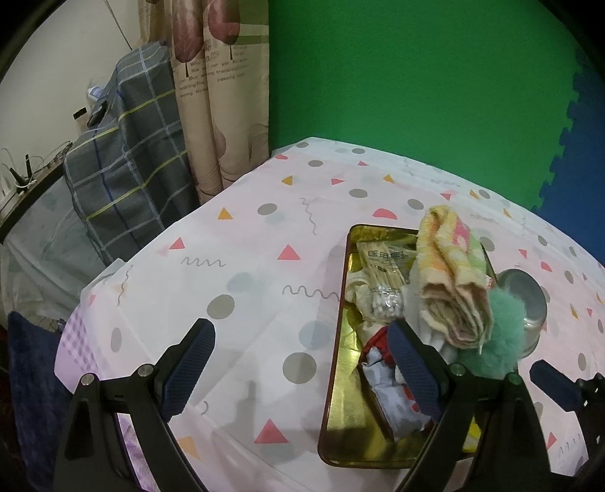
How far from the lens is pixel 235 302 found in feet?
0.825

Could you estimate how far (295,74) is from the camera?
49.9 cm

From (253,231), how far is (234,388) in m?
0.217

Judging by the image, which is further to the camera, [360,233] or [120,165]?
[120,165]

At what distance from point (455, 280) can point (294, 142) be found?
66.1 centimetres

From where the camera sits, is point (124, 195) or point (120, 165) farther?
point (124, 195)

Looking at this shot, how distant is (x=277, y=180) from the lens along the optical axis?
0.430m

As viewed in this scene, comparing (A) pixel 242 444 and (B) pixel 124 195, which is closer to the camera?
(A) pixel 242 444

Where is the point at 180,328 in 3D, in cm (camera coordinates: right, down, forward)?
(-13.5, 8.0, 22.8)

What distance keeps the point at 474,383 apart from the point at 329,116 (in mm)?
642

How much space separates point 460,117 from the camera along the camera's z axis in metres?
0.353

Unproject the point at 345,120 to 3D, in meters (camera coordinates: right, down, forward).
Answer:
(0.115, -0.356, 0.524)

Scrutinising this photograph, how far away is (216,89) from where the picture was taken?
357 millimetres

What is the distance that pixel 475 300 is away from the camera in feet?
0.361

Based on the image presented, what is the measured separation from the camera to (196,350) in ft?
0.286

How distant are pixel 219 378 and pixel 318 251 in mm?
192

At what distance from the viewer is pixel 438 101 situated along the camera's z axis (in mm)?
362

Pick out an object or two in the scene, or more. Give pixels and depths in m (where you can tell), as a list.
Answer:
- gold tin tray (340, 360)
- curtain (219, 95): 0.369 m
- upturned steel bowl (526, 299)
